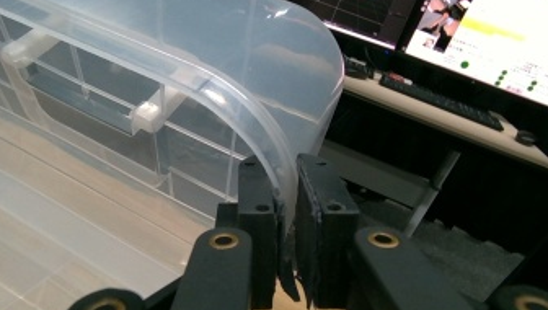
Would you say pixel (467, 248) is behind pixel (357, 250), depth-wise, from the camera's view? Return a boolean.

True

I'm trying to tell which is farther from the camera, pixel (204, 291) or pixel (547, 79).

Pixel (547, 79)

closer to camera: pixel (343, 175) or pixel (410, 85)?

Pixel (410, 85)

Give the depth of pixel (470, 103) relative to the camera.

5.0 ft

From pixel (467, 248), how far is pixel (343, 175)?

2.9 ft

